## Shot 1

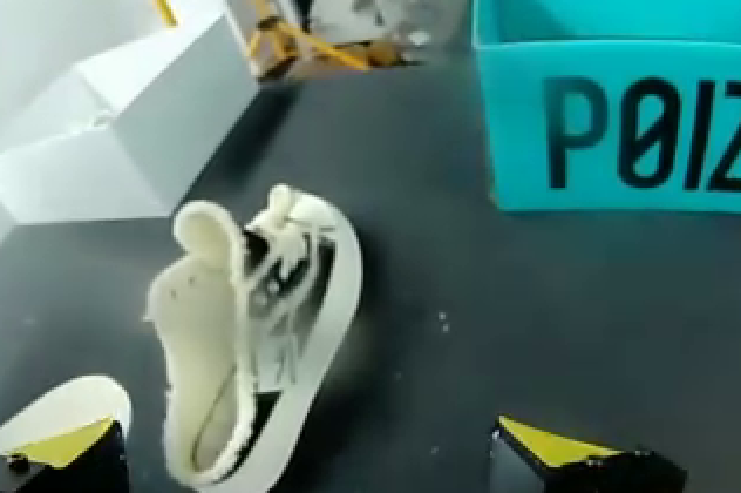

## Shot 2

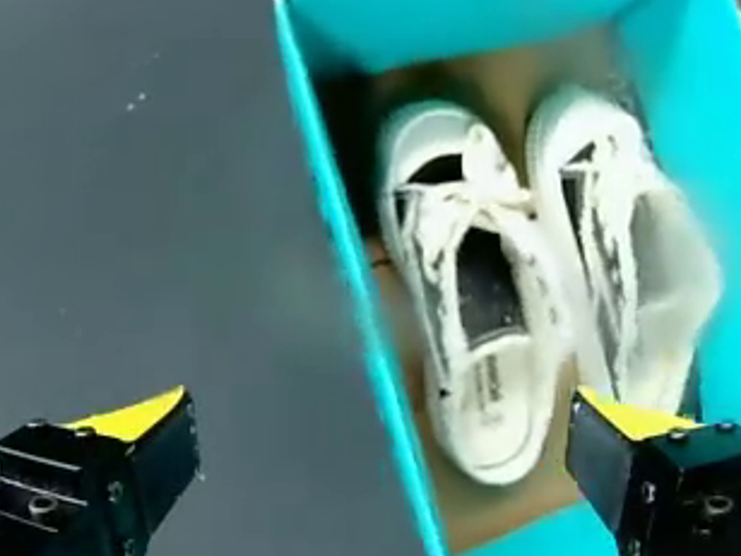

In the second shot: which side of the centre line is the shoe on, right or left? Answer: right
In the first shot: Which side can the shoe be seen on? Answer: left
